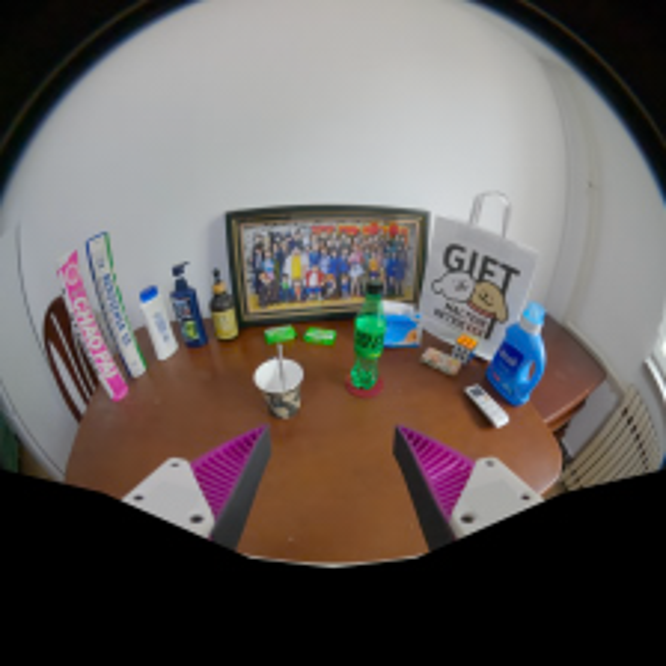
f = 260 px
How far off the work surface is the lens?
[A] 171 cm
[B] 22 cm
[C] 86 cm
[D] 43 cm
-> D
